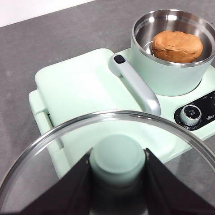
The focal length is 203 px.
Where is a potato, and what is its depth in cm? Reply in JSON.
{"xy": [177, 46], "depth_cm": 36.8}
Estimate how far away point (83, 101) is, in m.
0.350
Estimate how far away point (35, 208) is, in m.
0.070
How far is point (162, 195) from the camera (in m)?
0.074
